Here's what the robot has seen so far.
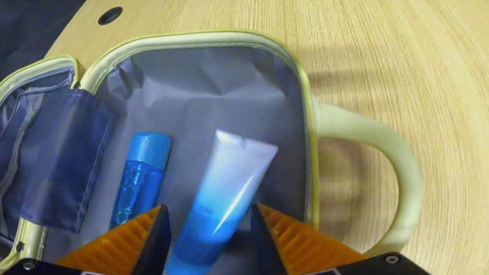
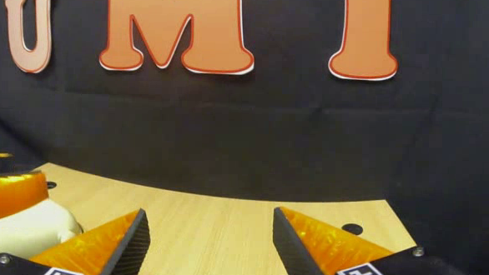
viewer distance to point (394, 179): 612 millimeters
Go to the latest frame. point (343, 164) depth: 603 millimeters
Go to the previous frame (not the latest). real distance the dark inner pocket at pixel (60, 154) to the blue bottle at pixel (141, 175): 75 millimeters
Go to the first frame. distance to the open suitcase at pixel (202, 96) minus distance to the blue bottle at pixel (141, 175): 52 millimeters
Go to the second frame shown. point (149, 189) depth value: 707 millimeters
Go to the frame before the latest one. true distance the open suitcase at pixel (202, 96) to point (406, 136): 207 millimeters
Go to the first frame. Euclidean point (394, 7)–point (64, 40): 564 millimeters
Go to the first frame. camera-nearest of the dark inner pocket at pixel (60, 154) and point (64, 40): the dark inner pocket at pixel (60, 154)
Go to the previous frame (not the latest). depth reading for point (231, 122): 247 millimeters
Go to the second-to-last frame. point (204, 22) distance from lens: 326 millimeters
